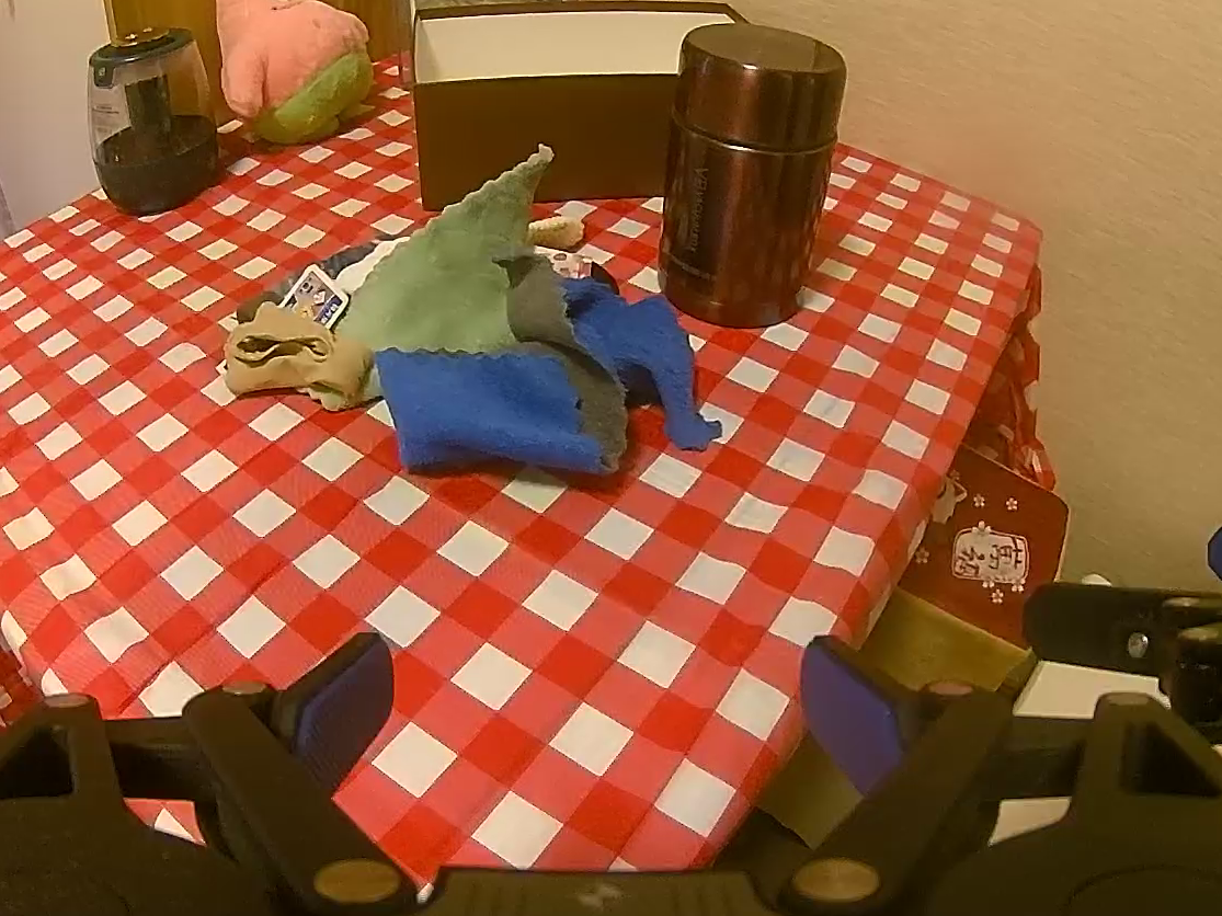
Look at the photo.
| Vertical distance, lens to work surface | 31.9 cm |
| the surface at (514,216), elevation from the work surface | 6.1 cm |
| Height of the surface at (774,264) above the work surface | 4.7 cm |
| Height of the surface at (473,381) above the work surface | 3.3 cm |
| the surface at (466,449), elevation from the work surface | 1.7 cm |
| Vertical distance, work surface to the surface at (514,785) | 0.0 cm |
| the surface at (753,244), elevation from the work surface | 6.2 cm |
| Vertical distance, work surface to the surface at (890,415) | 0.0 cm |
